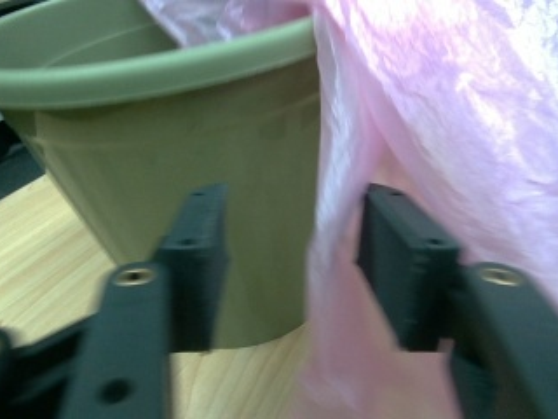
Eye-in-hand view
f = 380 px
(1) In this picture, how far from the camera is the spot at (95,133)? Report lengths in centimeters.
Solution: 13.6 centimeters from the camera.
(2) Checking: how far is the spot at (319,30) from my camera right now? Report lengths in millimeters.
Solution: Somewhere near 107 millimeters.
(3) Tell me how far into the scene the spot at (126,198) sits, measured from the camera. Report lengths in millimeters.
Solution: Its depth is about 161 millimeters.
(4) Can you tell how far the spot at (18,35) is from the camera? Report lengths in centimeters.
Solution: About 21.1 centimeters.
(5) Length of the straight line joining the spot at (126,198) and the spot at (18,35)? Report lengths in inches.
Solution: approx 5.4 inches
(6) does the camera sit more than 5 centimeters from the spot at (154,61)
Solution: yes
